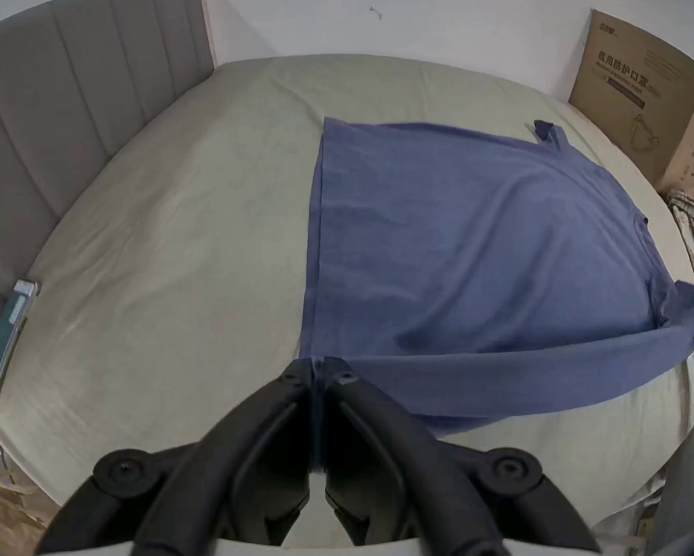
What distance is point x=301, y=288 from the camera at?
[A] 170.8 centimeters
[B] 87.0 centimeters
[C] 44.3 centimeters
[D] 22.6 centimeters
[D] 22.6 centimeters
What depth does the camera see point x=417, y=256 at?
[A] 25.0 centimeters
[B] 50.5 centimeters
[A] 25.0 centimeters
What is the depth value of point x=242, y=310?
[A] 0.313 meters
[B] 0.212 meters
[B] 0.212 meters
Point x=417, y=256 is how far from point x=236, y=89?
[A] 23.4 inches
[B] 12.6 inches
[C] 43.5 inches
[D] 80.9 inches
[A] 23.4 inches
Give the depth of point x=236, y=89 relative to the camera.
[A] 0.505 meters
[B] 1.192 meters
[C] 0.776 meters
[A] 0.505 meters
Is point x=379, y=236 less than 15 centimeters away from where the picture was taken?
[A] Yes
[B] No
[B] No
